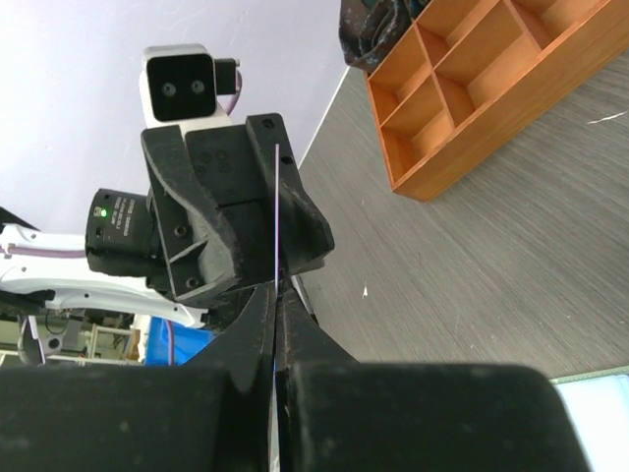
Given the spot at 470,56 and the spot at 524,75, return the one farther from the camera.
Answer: spot at 470,56
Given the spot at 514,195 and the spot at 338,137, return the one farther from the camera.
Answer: spot at 338,137
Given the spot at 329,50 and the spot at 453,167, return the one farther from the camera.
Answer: spot at 329,50
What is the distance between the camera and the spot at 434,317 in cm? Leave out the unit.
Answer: 41.9
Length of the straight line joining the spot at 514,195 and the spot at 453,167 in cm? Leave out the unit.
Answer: 6.4
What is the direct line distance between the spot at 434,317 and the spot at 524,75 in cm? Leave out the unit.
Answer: 22.2
